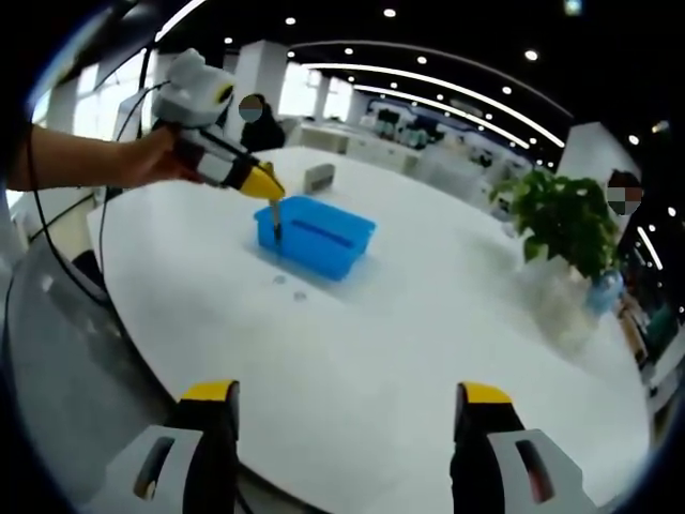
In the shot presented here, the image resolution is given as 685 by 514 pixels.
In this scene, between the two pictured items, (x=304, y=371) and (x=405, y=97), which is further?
(x=405, y=97)

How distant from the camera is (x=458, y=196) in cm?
135.8

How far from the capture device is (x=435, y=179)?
4.699 feet

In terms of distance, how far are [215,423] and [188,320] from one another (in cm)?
19.9

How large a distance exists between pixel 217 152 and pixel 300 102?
4.923m

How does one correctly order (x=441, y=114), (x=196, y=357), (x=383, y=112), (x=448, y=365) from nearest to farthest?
1. (x=196, y=357)
2. (x=448, y=365)
3. (x=441, y=114)
4. (x=383, y=112)

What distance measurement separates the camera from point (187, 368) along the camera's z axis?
172 mm

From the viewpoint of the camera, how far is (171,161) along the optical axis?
0.162 meters

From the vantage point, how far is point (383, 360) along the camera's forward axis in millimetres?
237

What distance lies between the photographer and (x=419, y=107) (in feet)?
12.767

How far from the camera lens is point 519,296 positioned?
410mm

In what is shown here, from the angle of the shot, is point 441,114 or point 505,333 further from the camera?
point 441,114

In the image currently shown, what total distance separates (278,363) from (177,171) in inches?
9.28

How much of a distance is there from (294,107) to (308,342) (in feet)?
16.099

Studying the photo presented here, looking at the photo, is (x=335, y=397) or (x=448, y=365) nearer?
(x=335, y=397)

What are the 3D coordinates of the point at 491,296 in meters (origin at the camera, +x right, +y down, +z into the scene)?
(0.291, 0.046, 0.382)

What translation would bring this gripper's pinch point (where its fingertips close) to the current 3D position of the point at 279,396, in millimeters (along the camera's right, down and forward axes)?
(-65, 53, 56)

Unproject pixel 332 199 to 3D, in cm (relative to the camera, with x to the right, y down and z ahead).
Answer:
(-3.4, -18.9, 56.2)

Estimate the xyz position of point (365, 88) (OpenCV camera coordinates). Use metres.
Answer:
(0.487, -4.468, 4.111)

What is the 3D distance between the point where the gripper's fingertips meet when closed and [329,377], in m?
0.095

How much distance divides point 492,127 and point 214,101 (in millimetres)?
5582

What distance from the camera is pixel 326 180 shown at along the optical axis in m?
0.598

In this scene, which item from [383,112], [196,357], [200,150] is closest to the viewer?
[200,150]

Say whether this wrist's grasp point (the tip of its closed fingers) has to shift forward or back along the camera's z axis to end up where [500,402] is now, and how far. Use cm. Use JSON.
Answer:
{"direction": "back", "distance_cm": 5.4}

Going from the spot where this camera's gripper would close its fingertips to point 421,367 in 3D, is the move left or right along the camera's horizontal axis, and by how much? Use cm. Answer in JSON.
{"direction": "right", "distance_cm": 8.4}

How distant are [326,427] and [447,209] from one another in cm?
80.0

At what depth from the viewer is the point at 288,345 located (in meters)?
0.227
